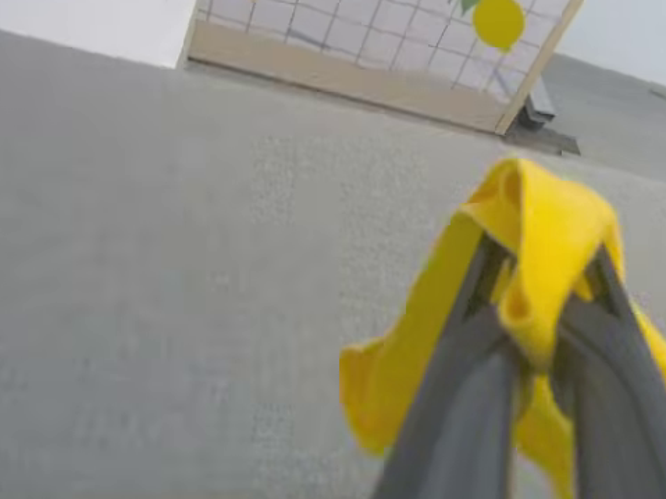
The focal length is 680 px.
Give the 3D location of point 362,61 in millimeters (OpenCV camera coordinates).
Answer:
(39, -269, 966)

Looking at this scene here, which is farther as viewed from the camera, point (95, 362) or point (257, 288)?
point (257, 288)

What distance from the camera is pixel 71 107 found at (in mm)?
374

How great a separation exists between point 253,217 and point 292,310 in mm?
57

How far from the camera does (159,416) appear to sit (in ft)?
0.93

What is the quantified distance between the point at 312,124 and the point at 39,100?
5.42 inches

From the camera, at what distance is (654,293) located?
15.74 inches

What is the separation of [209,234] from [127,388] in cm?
8.2

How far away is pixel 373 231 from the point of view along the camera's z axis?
0.37m

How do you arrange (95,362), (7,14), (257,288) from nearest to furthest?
(95,362)
(257,288)
(7,14)

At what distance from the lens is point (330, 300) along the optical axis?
13.15 inches

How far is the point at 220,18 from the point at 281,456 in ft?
2.47

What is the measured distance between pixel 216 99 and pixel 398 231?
13.1 cm

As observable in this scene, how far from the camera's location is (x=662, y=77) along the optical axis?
3.885 feet

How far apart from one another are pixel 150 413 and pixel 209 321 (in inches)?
1.76

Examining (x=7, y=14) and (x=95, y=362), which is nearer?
(x=95, y=362)

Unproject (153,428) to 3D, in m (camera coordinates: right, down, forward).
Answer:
(-0.062, 0.064, 0.280)

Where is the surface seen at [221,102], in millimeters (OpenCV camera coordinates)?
(-62, -86, 409)

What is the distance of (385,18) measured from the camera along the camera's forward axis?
907 mm

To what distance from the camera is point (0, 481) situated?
26.0cm

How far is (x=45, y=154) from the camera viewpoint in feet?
1.15

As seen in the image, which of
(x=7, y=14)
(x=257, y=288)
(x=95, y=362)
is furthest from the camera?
(x=7, y=14)
